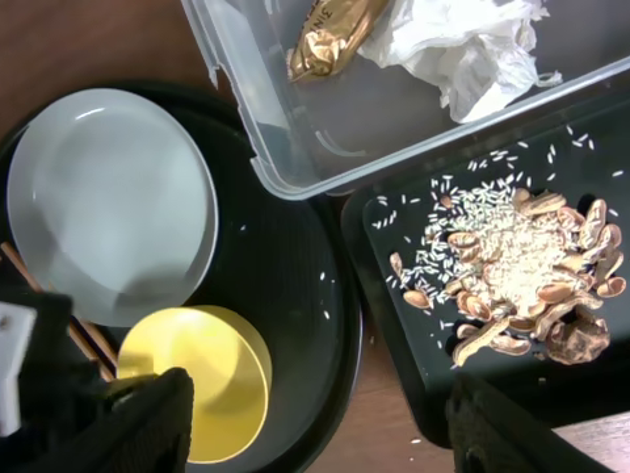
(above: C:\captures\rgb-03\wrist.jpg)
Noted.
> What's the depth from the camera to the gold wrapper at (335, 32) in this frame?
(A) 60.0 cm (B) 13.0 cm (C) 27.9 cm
(C)
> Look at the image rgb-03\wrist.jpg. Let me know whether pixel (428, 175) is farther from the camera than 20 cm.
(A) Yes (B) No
(A)
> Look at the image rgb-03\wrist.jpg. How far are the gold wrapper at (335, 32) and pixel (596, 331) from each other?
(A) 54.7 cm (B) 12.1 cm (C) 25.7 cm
(C)
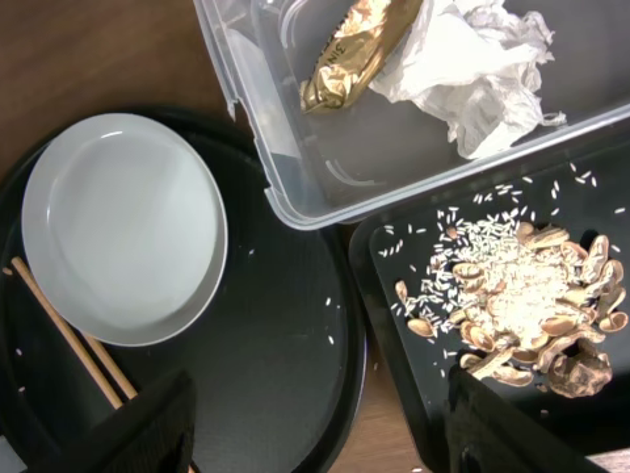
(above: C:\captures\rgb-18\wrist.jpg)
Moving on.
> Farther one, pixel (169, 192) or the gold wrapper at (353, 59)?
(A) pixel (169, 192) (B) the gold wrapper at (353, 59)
(A)
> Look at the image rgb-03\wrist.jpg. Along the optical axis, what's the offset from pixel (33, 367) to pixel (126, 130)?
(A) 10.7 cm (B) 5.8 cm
(A)
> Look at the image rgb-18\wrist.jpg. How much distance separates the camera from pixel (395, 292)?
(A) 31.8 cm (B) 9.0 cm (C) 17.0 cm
(A)
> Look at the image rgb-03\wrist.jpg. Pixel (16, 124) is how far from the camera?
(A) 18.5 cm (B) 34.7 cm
(B)
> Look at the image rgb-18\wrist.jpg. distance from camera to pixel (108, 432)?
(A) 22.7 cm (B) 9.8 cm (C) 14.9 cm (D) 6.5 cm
(D)
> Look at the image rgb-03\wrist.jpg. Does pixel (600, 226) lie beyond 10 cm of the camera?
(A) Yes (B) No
(A)
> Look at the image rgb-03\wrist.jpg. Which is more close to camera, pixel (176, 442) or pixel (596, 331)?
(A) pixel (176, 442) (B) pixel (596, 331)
(A)
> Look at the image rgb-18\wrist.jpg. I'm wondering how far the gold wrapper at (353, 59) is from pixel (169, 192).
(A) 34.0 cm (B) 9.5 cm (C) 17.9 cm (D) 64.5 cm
(C)
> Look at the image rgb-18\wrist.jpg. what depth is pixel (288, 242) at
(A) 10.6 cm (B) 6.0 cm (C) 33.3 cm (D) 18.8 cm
(C)
